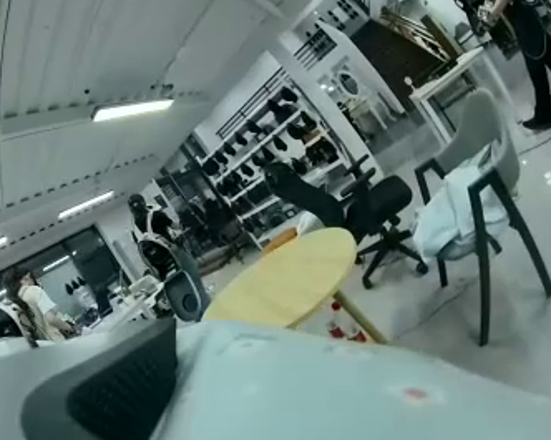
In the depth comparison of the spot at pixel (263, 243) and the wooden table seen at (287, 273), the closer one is the wooden table seen at (287, 273).
